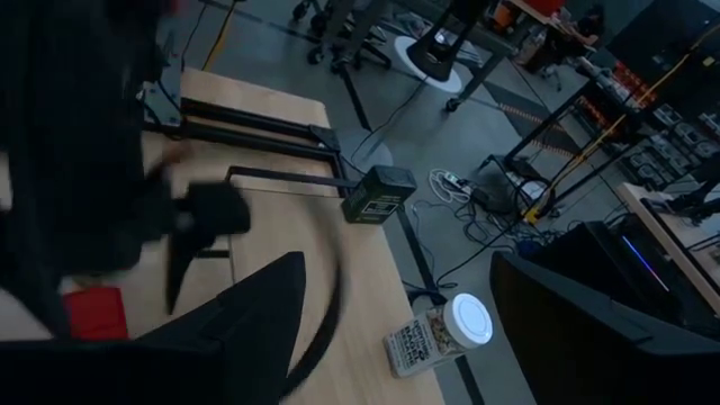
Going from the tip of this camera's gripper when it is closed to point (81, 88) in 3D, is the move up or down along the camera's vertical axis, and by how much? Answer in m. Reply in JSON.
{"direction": "up", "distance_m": 0.066}

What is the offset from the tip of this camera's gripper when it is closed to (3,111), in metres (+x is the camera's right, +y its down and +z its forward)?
(-0.147, -0.054, 0.029)

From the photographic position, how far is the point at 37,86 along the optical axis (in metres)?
0.141

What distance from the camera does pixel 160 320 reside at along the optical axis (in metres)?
0.419

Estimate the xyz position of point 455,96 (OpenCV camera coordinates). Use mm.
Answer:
(823, -968, 3265)

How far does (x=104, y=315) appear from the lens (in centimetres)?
32.3

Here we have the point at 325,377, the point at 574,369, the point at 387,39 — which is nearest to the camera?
the point at 574,369

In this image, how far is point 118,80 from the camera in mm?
153

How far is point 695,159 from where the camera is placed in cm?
410.8

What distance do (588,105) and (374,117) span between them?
1.424 meters

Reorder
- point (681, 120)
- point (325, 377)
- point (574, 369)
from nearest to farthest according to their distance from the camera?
point (574, 369) < point (325, 377) < point (681, 120)

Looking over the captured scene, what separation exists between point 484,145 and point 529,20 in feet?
3.223

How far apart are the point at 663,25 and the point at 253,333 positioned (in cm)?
271.0

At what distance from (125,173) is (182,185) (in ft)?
1.258

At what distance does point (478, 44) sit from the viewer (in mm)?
2622

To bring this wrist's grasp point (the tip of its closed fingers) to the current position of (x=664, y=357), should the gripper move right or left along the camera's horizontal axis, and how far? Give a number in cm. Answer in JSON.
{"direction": "right", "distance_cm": 3.3}

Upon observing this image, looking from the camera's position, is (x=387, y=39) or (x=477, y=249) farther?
(x=387, y=39)

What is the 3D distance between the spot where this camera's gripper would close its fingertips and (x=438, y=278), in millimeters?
1831

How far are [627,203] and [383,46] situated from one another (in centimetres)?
211.3

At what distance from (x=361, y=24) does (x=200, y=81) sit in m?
1.976

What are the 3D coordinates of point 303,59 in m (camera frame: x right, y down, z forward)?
(-0.404, -0.990, 2.486)

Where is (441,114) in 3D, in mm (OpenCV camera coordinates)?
(663, -763, 3086)

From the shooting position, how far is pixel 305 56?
2526 mm

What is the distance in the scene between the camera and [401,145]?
245.9 cm

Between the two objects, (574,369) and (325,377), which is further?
(325,377)

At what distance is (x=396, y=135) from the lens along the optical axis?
249.6 cm

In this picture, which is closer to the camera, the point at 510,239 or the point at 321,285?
the point at 321,285
